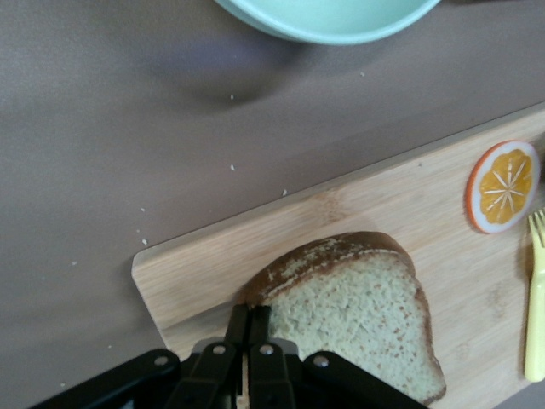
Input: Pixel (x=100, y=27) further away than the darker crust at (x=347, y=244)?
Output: No
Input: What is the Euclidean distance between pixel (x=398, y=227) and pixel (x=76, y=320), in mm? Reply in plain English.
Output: The Euclidean distance from pixel (x=398, y=227) to pixel (x=76, y=320) measures 172 millimetres.
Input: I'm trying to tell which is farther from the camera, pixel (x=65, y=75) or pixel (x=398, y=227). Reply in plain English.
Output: Of pixel (x=65, y=75) and pixel (x=398, y=227), the more remote from the camera is pixel (x=398, y=227).
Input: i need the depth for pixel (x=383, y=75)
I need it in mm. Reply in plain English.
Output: The range from the camera to pixel (x=383, y=75) is 172 millimetres.
